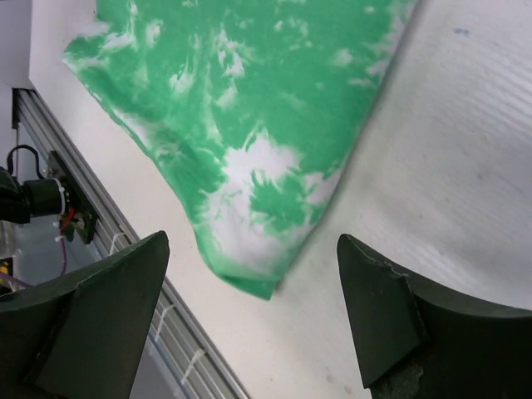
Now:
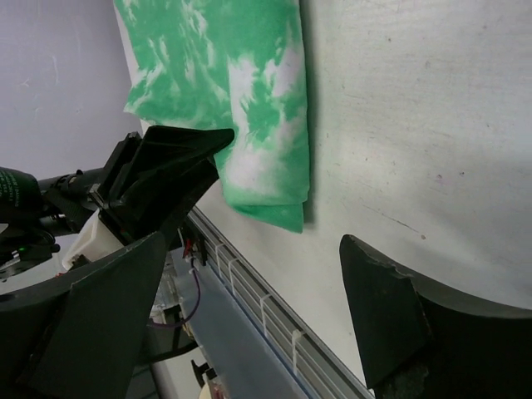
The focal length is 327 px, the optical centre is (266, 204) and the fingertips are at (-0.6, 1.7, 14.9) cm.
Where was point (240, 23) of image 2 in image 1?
[305, 125]
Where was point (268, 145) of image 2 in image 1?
[283, 237]
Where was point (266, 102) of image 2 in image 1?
[295, 201]
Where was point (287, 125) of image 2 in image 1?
[308, 226]
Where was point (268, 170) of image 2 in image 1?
[273, 257]
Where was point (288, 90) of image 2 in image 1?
[321, 201]
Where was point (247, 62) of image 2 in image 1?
[290, 156]
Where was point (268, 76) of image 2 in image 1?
[309, 183]
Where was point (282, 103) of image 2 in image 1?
[312, 210]
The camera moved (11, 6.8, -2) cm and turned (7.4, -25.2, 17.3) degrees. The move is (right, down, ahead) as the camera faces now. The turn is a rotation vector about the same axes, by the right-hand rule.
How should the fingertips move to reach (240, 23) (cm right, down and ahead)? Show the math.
Match in image 1: (305, 125)
Lens distortion: small
With the camera's turn undone = (305, 125) rotated by (-7.4, 25.2, -17.3) degrees = (440, 128)
Parallax in x = 440 - 240 = 200 px
Pixels from centre = 440 - 266 = 174 px
Depth = (focal length * move right - pixels from centre * move ahead) / parallax = (327 * 11 - 174 * (-2)) / 200 = (3597 - (-348)) / 200 = 3945 / 200 = 19.7 cm
Right of the camera = (x - centre x) * depth / focal length = (240 - 266) * 19.7 / 327 = -1.6 cm
Down from the camera = (y - centre y) * depth / focal length = (23 - 204) * 19.7 / 327 = -10.9 cm
From the fingertips = (right, down, depth) - fingertips = (-1.6, -10.9, 19.7) - (-0.6, 1.7, 14.9) = (-1.0, -12.6, 4.8) cm
If I closed now, would that point be between the fingertips? no
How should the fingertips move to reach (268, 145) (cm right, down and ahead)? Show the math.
Match in image 1: (283, 237)
Lens distortion: small
With the camera's turn undone = (283, 237) rotated by (-7.4, 25.2, -17.3) degrees = (460, 256)
Parallax in x = 460 - 268 = 192 px
Pixels from centre = 460 - 266 = 194 px
Depth = (focal length * move right - pixels from centre * move ahead) / parallax = (327 * 11 - 194 * (-2)) / 192 = (3597 - (-388)) / 192 = 3985 / 192 = 20.8 cm
Right of the camera = (x - centre x) * depth / focal length = (268 - 266) * 20.8 / 327 = 0.1 cm
Down from the camera = (y - centre y) * depth / focal length = (145 - 204) * 20.8 / 327 = -3.8 cm
From the fingertips = (right, down, depth) - fingertips = (0.1, -3.8, 20.8) - (-0.6, 1.7, 14.9) = (0.7, -5.5, 5.9) cm
If I closed now, would that point be between the fingertips? no
